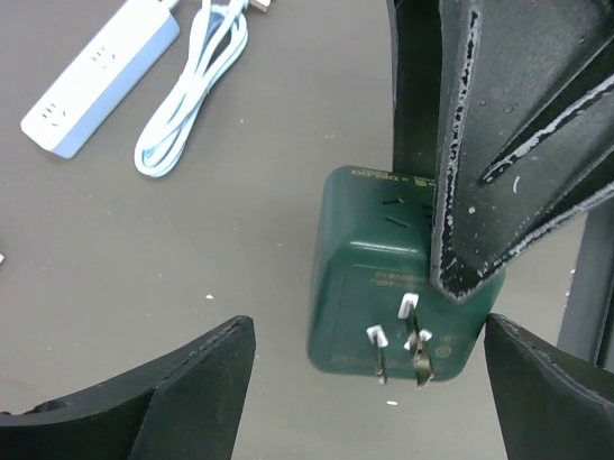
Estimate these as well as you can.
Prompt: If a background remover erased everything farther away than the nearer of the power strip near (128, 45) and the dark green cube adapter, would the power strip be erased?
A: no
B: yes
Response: B

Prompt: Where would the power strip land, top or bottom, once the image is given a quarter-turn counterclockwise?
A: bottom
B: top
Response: A

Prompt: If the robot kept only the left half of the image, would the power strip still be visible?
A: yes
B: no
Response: A

